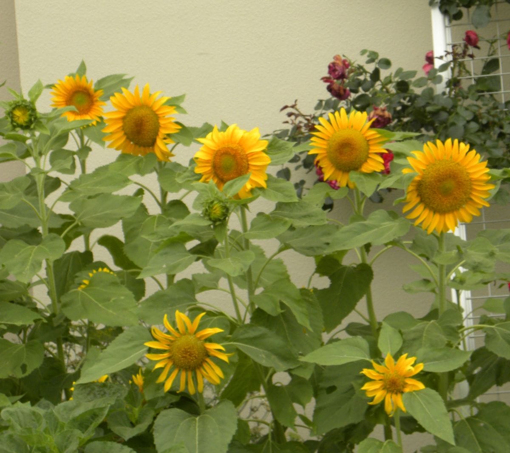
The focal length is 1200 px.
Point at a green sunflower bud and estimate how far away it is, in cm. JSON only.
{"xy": [21, 114], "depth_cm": 225.4}
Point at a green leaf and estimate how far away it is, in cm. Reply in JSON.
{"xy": [370, 230], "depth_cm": 200.9}
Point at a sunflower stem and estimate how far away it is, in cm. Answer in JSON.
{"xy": [442, 310], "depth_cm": 211.9}
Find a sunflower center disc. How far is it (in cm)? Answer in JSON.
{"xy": [444, 186], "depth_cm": 197.3}
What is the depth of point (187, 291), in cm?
201.7
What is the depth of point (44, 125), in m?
2.275
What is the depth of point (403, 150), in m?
2.063
